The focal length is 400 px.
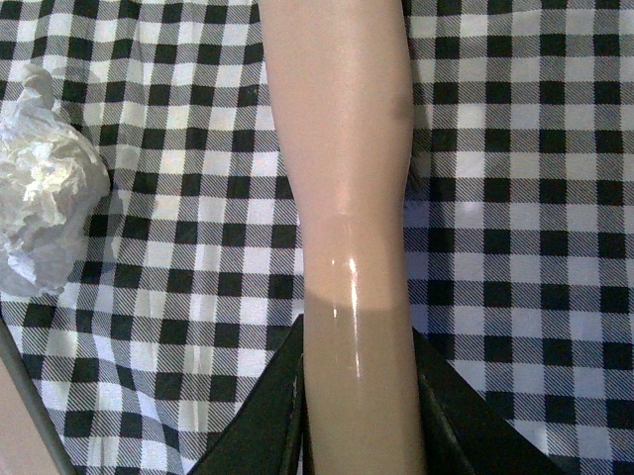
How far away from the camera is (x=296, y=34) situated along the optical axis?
3.66 inches

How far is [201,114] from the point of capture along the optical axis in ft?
0.523

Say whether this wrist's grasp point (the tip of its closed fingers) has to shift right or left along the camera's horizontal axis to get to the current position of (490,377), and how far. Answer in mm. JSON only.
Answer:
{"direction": "right", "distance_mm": 52}

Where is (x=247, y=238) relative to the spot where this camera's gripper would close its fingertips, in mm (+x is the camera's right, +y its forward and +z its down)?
(-34, 50, -24)

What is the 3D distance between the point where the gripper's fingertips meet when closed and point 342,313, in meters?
0.025

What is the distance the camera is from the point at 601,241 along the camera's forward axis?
0.452ft

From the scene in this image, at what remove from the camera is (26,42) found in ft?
0.557

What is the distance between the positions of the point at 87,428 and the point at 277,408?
4.72 inches

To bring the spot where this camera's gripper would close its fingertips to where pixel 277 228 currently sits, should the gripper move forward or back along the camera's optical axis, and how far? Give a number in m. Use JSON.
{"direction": "forward", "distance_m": 0.049}

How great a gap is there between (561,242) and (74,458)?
0.195 meters

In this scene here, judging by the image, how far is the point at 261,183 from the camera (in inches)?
6.02

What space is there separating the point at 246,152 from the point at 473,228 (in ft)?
0.297

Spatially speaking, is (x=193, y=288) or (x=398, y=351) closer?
(x=398, y=351)

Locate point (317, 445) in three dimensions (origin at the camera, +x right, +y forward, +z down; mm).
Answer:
(0, 74, 38)

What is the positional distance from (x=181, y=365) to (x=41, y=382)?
0.183 feet

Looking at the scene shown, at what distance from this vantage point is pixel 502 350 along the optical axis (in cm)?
13.6

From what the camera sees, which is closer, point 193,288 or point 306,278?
point 306,278

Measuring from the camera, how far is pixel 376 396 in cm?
7.2

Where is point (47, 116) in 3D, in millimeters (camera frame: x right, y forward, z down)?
(-107, 155, -50)

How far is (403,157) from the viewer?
90mm

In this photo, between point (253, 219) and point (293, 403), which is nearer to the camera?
point (293, 403)

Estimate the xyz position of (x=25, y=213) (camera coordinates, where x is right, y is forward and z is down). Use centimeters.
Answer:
(-10.4, 13.9, -1.0)

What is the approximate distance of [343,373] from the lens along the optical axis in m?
0.074

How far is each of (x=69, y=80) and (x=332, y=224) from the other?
15.2cm

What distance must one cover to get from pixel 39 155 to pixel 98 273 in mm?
49
